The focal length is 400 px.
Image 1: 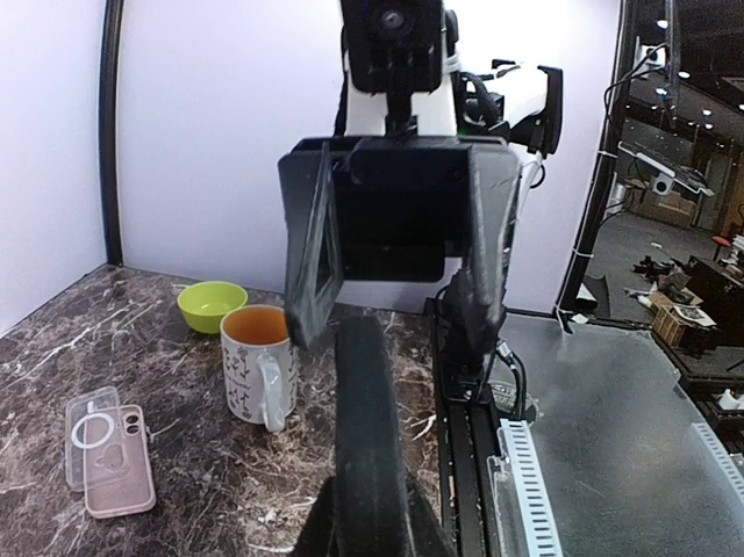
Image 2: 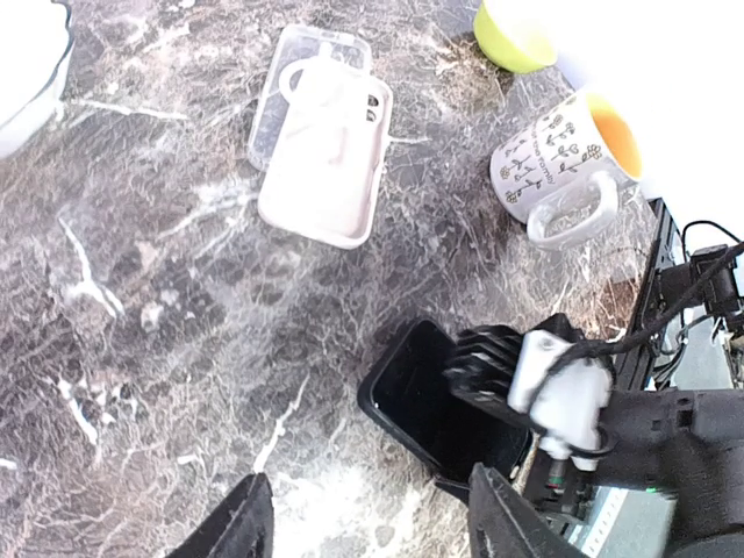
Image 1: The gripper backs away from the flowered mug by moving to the right.
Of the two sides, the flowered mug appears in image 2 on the right.
